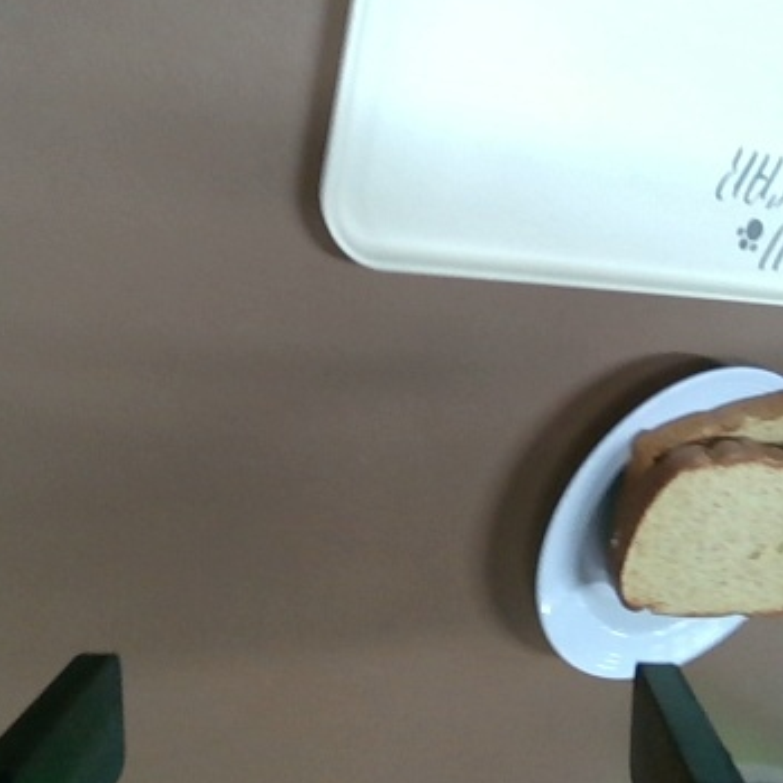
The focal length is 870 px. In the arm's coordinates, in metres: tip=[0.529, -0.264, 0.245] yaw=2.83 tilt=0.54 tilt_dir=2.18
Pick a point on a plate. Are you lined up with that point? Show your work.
Plate: at (654, 63)
Spot straight below the gripper: (155, 321)
Error right in the picture: about 0.254 m
Error up in the picture: about 0.096 m
Picture right, in the arm's axes = (cos(yaw), sin(yaw)) = (cos(2.83), sin(2.83)) = (-0.952, 0.307)
Picture up, in the arm's axes = (-sin(yaw), cos(yaw)) = (-0.307, -0.952)
Move = error right * picture right + error up * picture up = 0.254 * (-0.952, 0.307) + 0.096 * (-0.307, -0.952) = (-0.271, -0.013) m
New position = tip + move = (0.529, -0.264) + (-0.271, -0.013) = (0.258, -0.277) m
Distance to move = sqrt((-0.271)^2 + (-0.013)^2) = 0.271 m
Lined up (within 0.02 m)? 0.271 >= 0.02, so no
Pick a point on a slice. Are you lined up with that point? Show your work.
Slice: at (723, 522)
Spot straight below the gripper: (155, 321)
Error right in the picture: about 0.278 m
Error up in the picture: about -0.144 m
Picture right, in the arm's axes = (cos(yaw), sin(yaw)) = (cos(2.83), sin(2.83)) = (-0.952, 0.307)
Picture up, in the arm's axes = (-sin(yaw), cos(yaw)) = (-0.307, -0.952)
Move = error right * picture right + error up * picture up = 0.278 * (-0.952, 0.307) + (-0.144) * (-0.307, -0.952) = (-0.220, 0.222) m
New position = tip + move = (0.529, -0.264) + (-0.220, 0.222) = (0.309, -0.042) m
Distance to move = sqrt((-0.220)^2 + 0.222^2) = 0.313 m
Lined up (within 0.02 m)? 0.313 >= 0.02, so no
